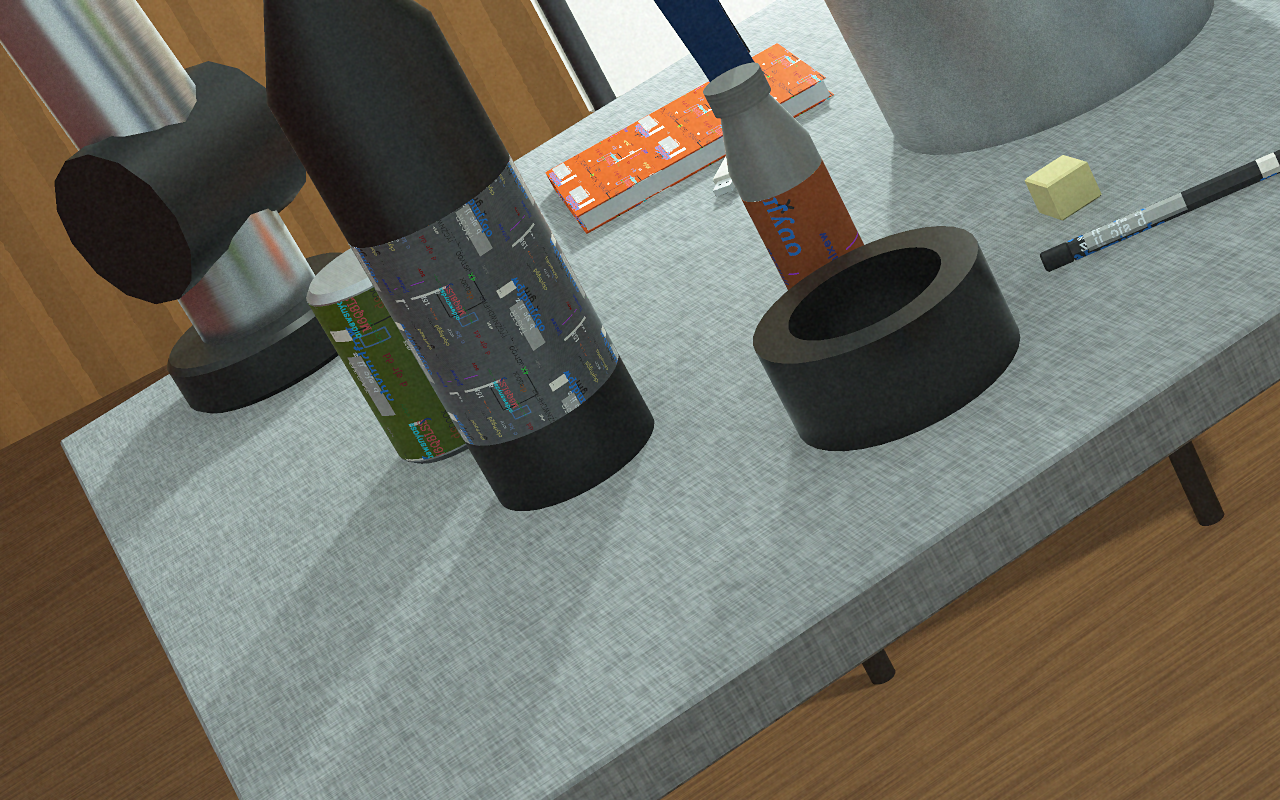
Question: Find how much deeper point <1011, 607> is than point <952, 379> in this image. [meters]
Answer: 1.54

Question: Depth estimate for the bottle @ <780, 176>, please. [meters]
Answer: 1.19

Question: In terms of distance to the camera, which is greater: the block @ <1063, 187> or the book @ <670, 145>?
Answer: book

